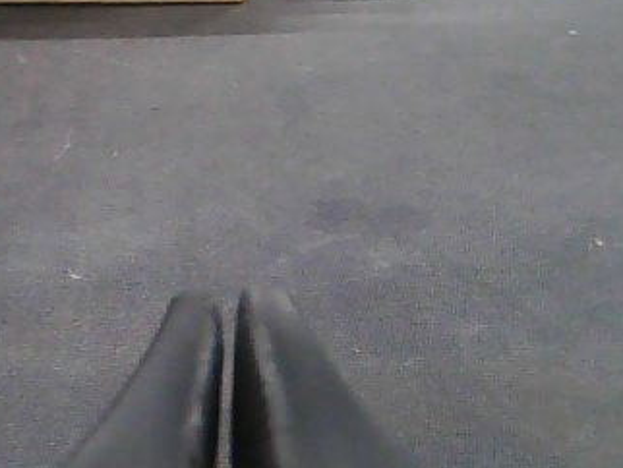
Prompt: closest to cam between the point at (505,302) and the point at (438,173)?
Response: point at (505,302)

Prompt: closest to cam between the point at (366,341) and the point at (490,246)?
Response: point at (366,341)

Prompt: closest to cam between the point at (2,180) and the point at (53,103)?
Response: point at (2,180)

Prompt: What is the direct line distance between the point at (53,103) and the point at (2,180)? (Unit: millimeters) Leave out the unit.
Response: 136

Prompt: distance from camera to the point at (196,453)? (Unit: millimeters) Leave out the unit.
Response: 83

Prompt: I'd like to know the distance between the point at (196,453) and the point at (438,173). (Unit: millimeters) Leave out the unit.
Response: 532

